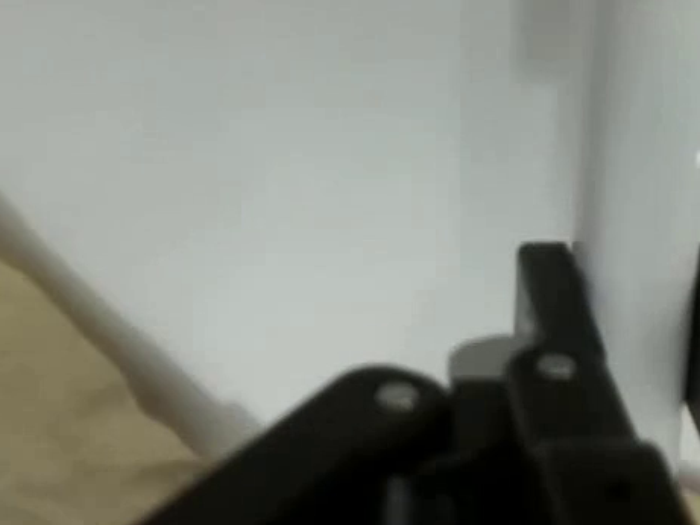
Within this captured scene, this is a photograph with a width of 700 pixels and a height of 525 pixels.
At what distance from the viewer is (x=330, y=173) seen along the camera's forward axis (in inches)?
7.56

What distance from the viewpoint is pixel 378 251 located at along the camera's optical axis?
199mm

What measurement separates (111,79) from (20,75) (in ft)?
0.047

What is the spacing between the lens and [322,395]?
0.123 m

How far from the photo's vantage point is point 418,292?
0.204 metres

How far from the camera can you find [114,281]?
7.94 inches

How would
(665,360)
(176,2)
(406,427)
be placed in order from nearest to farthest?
1. (406,427)
2. (665,360)
3. (176,2)

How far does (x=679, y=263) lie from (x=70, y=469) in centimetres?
12.5

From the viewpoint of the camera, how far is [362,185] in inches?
7.59

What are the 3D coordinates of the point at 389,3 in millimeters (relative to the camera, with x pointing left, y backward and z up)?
(-6, -178, 42)

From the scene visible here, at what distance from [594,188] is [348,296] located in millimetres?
67

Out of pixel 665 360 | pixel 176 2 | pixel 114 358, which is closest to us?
pixel 665 360

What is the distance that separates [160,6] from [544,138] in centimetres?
6.8

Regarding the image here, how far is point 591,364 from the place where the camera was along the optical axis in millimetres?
128

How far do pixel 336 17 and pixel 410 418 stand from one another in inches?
3.32

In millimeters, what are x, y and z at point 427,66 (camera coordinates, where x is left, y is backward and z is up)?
(-13, -182, 33)

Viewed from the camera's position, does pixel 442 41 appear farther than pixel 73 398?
No

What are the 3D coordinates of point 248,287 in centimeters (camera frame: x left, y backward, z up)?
(1.8, -20.2, -0.4)

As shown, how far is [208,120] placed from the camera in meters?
0.188

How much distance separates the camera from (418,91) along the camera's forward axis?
0.604ft

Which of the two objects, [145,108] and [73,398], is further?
[73,398]

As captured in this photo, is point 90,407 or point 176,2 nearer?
point 176,2

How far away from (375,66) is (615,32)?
5.4 cm
